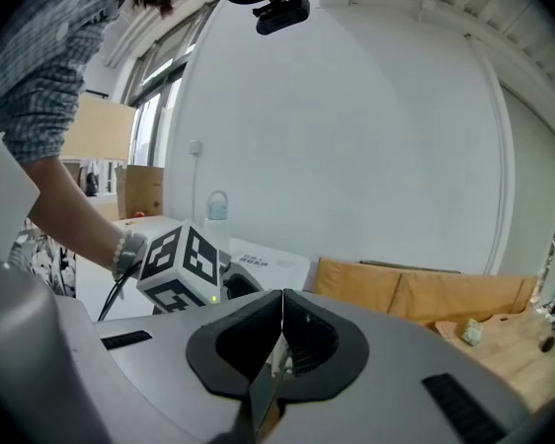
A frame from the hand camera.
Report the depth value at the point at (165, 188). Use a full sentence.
The picture puts the point at (165, 188) at a depth of 101.9 centimetres.
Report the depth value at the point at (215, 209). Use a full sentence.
The picture puts the point at (215, 209) at a depth of 42.5 centimetres.
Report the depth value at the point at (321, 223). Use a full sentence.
The picture puts the point at (321, 223) at a depth of 67.5 centimetres.
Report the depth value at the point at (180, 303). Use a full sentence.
The picture puts the point at (180, 303) at a depth of 12.1 centimetres.
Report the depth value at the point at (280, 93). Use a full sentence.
The picture puts the point at (280, 93) at a depth of 62.9 centimetres.
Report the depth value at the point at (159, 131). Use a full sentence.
The picture puts the point at (159, 131) at a depth of 146.6 centimetres.
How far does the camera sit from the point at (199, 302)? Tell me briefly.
The point at (199, 302) sits 12.2 centimetres from the camera.
